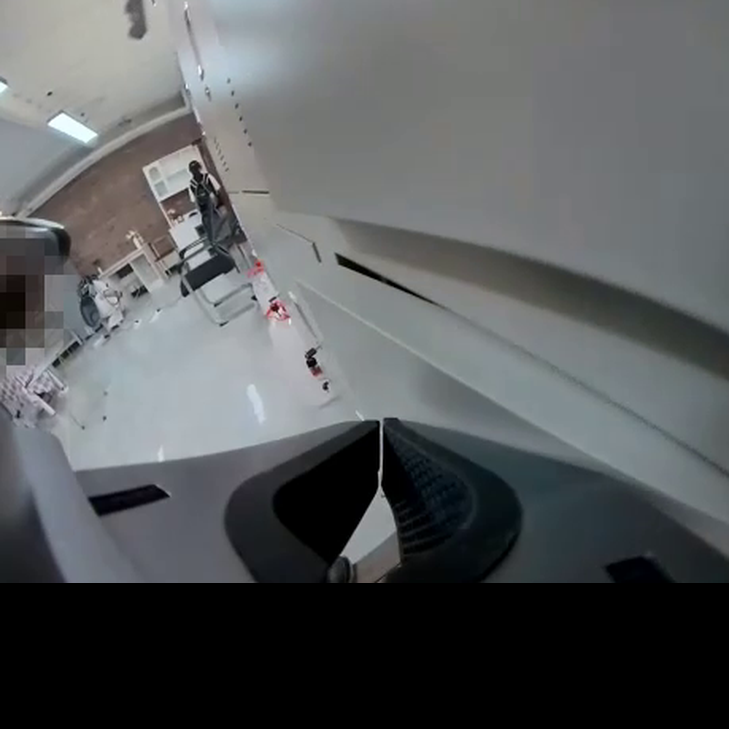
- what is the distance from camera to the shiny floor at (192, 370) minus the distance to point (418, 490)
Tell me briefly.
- Just about 1.51 metres.
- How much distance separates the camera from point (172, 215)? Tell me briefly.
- About 3.17 metres.
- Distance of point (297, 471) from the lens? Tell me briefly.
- Around 0.06 metres.
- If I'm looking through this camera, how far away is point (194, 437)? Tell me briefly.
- That's 1.16 metres.
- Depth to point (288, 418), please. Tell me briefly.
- That's 1.07 metres.
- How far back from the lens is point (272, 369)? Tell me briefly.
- 1.39 metres.
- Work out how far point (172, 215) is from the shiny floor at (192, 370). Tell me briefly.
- Around 2.92 metres, point to point.
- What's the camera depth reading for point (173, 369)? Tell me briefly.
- It's about 1.66 metres away.
